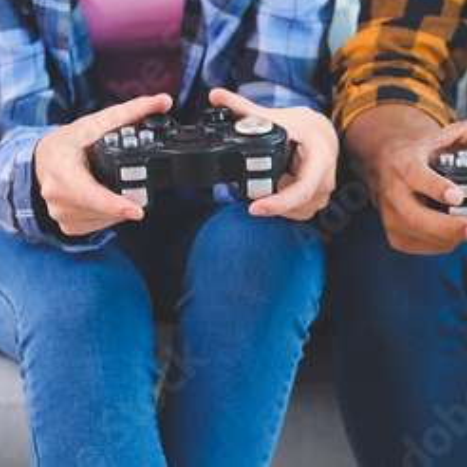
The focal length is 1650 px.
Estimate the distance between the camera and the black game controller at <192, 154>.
4.2 feet
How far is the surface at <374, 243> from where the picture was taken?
4.8 feet
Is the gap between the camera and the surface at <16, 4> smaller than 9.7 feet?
yes
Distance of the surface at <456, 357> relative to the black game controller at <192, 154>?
1.0 feet
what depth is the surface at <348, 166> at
5.0 feet
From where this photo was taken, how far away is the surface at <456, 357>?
4.7 feet
